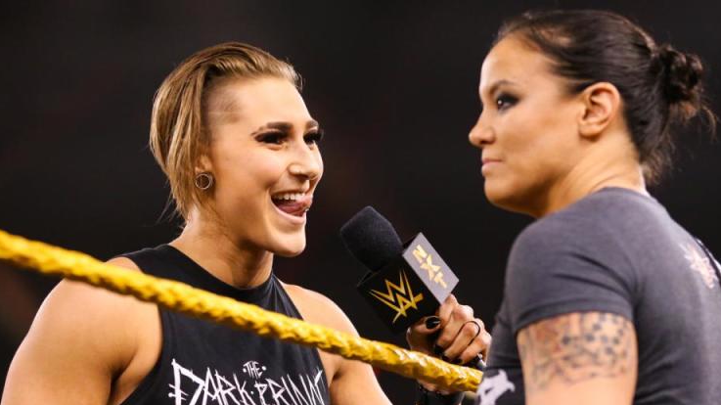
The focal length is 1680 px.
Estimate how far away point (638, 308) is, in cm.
146.3
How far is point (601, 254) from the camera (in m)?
1.447
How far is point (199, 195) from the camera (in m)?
2.163
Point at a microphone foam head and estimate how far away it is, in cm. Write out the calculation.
Pixel: (371, 239)
Endpoints: (351, 217), (390, 260)
Apparent size = √((390 − 351)² + (260 − 217)²) = 58 px
True size ≈ 6.9 cm
Depth = focal length × true size ÷ apparent size = 1680 × 6.9 ÷ 58 = 199.9 cm
